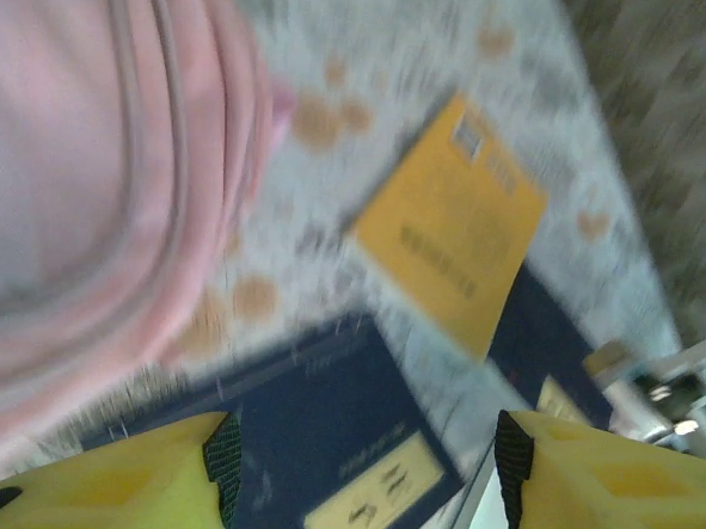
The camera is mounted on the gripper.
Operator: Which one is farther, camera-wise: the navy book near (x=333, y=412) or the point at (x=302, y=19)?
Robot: Between the point at (x=302, y=19) and the navy book near (x=333, y=412), the one that lies farther from the camera is the point at (x=302, y=19).
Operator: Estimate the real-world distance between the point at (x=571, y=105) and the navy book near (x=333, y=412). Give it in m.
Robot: The real-world distance between the point at (x=571, y=105) and the navy book near (x=333, y=412) is approximately 0.524 meters.
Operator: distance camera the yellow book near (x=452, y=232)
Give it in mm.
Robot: Measured from the camera, the yellow book near (x=452, y=232) is 379 millimeters away.
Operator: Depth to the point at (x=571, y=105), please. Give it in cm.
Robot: Seen from the camera, the point at (x=571, y=105) lies at a depth of 59.5 centimeters.
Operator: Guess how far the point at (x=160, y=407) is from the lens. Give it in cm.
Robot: Seen from the camera, the point at (x=160, y=407) lies at a depth of 23.5 centimeters.
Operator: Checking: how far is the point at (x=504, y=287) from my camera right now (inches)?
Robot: The point at (x=504, y=287) lies at roughly 15.6 inches from the camera.
